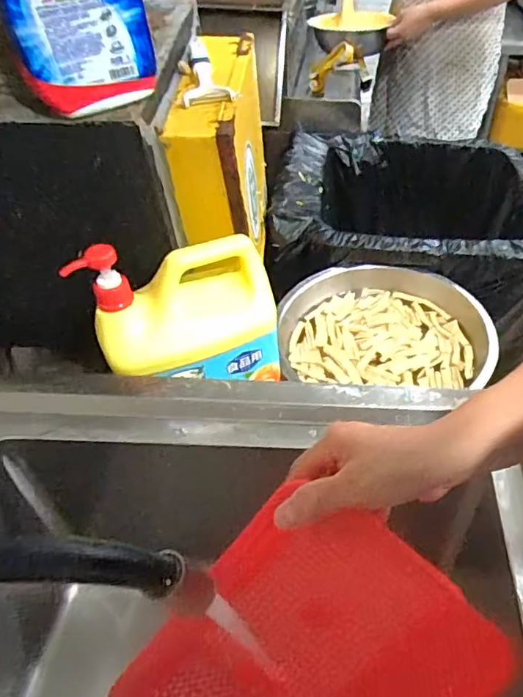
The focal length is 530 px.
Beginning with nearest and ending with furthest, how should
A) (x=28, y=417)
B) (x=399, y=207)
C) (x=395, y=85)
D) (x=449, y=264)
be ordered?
(x=28, y=417)
(x=449, y=264)
(x=399, y=207)
(x=395, y=85)

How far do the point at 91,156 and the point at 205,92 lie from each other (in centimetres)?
16.1

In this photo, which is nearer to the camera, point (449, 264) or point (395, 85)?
point (449, 264)

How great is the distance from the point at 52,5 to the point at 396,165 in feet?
2.763

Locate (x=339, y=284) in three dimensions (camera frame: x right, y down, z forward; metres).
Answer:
(0.140, -0.114, 0.900)

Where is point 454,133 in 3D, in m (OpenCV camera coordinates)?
(0.549, -0.615, 1.383)

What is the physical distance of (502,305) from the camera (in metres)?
0.880

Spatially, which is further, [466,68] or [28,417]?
[466,68]

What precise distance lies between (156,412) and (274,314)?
17.8 cm

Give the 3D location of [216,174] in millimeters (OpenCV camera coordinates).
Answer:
(-50, -209, 630)

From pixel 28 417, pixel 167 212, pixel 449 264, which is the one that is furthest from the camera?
pixel 449 264

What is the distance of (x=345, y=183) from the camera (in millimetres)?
1177

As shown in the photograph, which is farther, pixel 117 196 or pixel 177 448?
pixel 117 196

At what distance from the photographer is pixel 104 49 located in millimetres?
525

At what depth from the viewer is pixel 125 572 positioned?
278 mm

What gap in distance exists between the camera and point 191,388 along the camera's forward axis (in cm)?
58.7

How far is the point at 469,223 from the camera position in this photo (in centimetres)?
116.2

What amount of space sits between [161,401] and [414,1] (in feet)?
3.998

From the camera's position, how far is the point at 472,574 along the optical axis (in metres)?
0.604

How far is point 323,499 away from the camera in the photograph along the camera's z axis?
1.106 feet

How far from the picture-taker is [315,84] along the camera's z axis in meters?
1.361

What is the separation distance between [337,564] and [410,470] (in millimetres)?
149

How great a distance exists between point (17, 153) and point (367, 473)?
1.651 feet
